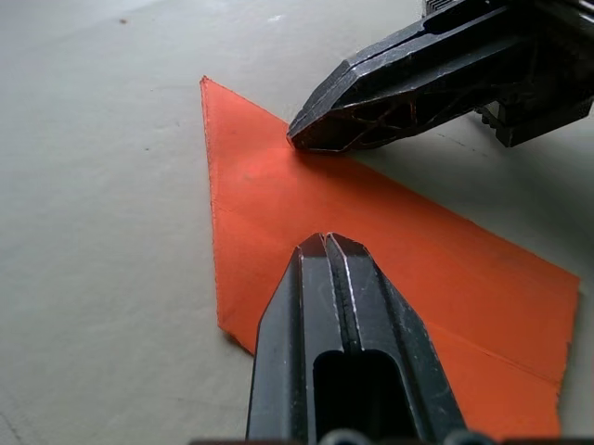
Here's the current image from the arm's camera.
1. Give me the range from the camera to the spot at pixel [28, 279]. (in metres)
0.091 metres
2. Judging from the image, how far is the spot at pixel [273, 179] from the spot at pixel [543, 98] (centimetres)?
8.7 centimetres
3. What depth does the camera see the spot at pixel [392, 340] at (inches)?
2.4 inches
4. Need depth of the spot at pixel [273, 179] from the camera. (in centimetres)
11.5 centimetres
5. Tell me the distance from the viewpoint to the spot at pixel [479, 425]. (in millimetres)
78 millimetres
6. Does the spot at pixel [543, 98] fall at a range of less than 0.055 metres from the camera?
No
